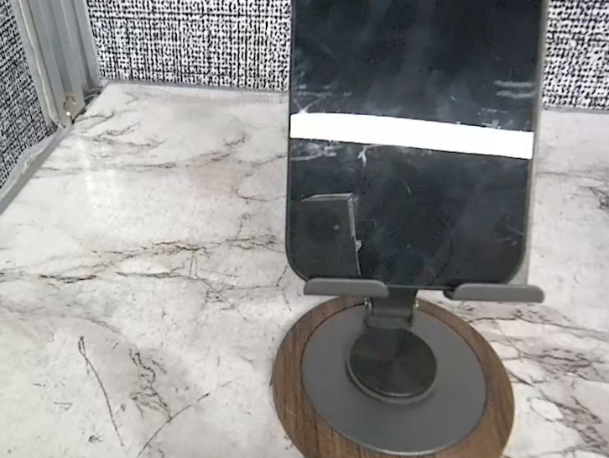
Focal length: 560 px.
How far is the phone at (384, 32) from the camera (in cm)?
15.7
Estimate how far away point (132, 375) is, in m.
0.245
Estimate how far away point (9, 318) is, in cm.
27.3
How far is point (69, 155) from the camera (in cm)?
37.2
